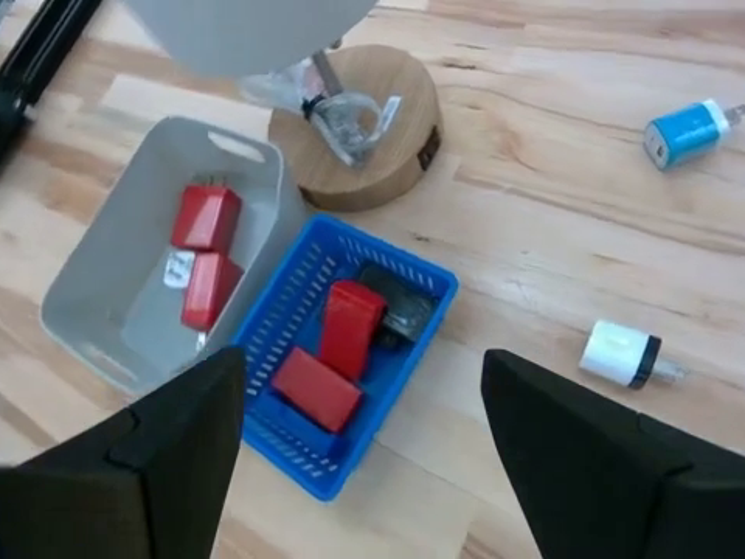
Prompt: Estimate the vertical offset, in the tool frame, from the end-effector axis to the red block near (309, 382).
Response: It's 133mm down in the gripper's frame.

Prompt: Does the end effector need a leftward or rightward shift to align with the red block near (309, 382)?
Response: Going by the photo, left.

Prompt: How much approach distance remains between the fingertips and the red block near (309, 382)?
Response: 207mm in the pointing direction.

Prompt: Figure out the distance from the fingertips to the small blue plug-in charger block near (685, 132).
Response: Roughly 317mm.

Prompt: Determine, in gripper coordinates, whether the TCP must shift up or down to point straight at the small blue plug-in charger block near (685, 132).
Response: It's up in the gripper's frame.

